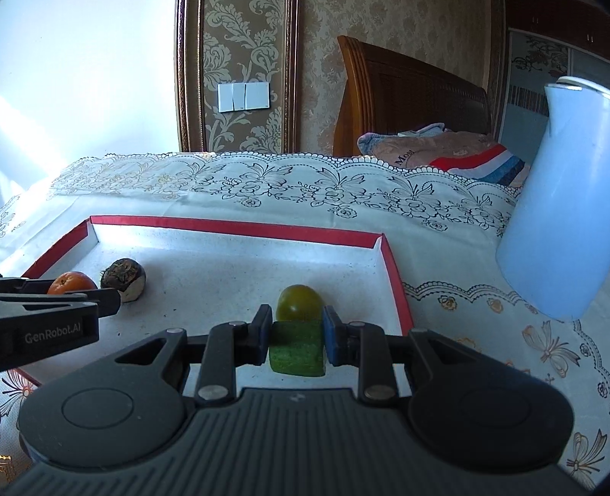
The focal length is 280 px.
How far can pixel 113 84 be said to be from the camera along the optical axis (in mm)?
592

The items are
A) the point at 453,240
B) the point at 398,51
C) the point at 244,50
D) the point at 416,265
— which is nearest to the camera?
the point at 416,265

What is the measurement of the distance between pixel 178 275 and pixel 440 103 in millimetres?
1646

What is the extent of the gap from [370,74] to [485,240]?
0.935 m

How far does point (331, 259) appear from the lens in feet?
0.832

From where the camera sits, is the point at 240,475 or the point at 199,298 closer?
the point at 240,475

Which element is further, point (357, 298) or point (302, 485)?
point (357, 298)

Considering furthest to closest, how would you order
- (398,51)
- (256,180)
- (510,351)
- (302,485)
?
(398,51)
(256,180)
(510,351)
(302,485)

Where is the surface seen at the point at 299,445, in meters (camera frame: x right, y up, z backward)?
(0.000, -0.036, -0.041)

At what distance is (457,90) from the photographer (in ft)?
4.711

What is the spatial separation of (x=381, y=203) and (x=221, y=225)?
22.0 centimetres

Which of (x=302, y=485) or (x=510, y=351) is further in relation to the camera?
(x=510, y=351)

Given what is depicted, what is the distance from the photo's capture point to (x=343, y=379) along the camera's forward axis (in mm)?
161

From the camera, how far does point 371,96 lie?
98.8 cm

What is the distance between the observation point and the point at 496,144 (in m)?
1.404

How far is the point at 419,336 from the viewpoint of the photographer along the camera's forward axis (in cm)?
8.2

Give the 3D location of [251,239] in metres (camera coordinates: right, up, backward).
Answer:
(-0.041, 0.003, -0.255)

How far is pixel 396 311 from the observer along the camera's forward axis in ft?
0.611

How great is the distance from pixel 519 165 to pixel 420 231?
1842mm

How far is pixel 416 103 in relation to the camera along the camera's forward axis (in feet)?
3.884

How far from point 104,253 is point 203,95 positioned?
0.642 metres

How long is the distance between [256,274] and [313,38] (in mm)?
1001

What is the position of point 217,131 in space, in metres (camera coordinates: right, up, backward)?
(-0.242, 0.342, -0.802)
